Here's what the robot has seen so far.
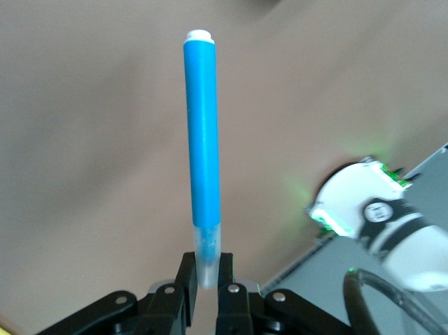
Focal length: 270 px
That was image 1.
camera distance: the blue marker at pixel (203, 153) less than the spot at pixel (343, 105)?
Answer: Yep
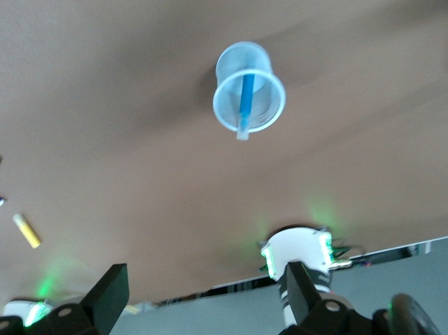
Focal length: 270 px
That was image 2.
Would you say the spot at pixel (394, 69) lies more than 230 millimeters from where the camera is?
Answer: Yep
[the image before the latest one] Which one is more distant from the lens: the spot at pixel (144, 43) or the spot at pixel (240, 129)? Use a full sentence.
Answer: Looking at the spot at pixel (144, 43) and the spot at pixel (240, 129), the one further back is the spot at pixel (240, 129).
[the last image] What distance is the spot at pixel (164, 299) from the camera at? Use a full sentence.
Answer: The distance between the lens and the spot at pixel (164, 299) is 1012 millimeters.
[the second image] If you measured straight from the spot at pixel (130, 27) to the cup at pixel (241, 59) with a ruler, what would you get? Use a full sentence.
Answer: The distance of the spot at pixel (130, 27) from the cup at pixel (241, 59) is about 160 millimeters.
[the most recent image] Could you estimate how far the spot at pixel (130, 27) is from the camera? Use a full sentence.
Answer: Looking through the camera, the spot at pixel (130, 27) is about 368 millimeters away.
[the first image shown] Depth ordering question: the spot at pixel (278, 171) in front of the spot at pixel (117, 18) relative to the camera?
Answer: Nope
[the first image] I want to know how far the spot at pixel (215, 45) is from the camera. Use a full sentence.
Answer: Looking through the camera, the spot at pixel (215, 45) is about 318 millimeters away.
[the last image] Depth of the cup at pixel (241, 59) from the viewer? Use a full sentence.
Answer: From the lens, the cup at pixel (241, 59) is about 354 millimeters away.
